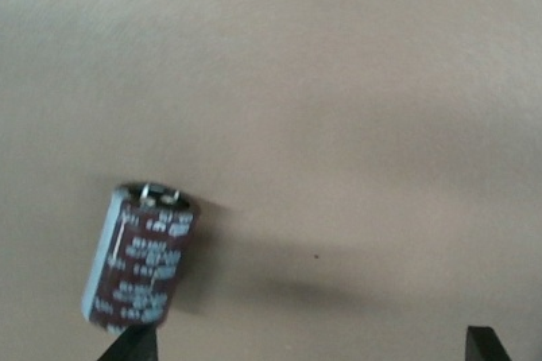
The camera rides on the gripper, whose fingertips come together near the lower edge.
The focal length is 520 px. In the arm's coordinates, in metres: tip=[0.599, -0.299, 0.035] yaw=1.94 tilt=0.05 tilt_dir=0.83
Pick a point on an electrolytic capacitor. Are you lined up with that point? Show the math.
Electrolytic capacitor: at (140, 255)
Going straight down, the gripper lands at: (315, 301)
Offset right in the image ≈ -0.056 m
Offset up in the image ≈ 0.030 m
Image right, in the arm's axes = (cos(yaw), sin(yaw)) = (cos(1.94), sin(1.94)) = (-0.361, 0.933)
Image up, in the arm's axes = (-sin(yaw), cos(yaw)) = (-0.933, -0.361)
Move = offset right × image right + offset up × image up = -0.056 × (-0.361, 0.933) + 0.030 × (-0.933, -0.361) = (-0.008, -0.063) m
Goal = tip + move = (0.599, -0.299) + (-0.008, -0.063) = (0.591, -0.362) m
Distance to move = √((-0.008)² + (-0.063)²) = 0.064 m
Lined up (within 0.02 m)? 0.064 ≥ 0.02, so no
